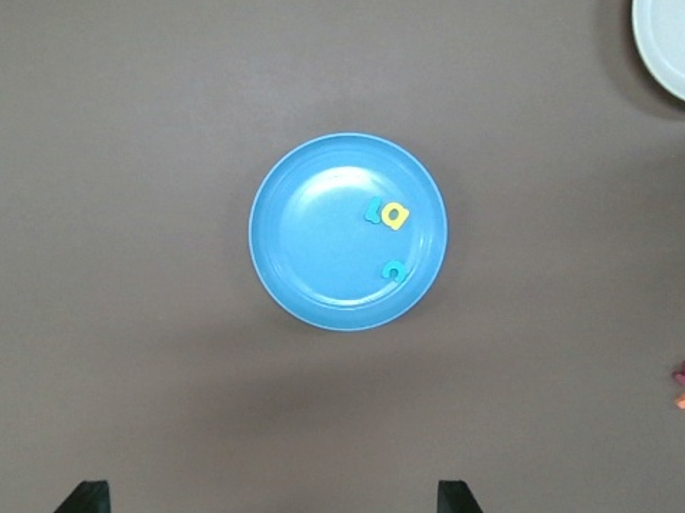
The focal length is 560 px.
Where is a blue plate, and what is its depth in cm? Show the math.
Pixel: (349, 230)
Edge pixels: (278, 302), (418, 161)
Apparent size = sqrt((418 - 278)^2 + (302 - 161)^2) = 199 px
Real size ≈ 19.8 cm
Distance from the camera = focal length * real size / apparent size = 560 * 19.8 / 199 = 55.7 cm
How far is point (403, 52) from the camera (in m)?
0.547
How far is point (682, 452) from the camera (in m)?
0.619
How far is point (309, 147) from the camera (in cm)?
54.3
